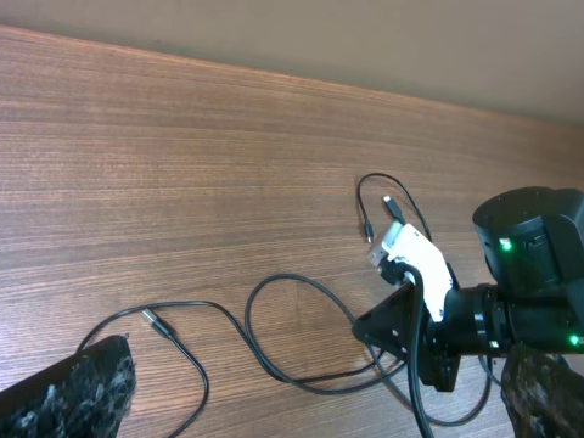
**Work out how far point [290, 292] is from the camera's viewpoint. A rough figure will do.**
roughly 40 cm

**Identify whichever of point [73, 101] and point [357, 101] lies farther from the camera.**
point [357, 101]

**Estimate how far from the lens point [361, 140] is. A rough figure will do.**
roughly 53 cm

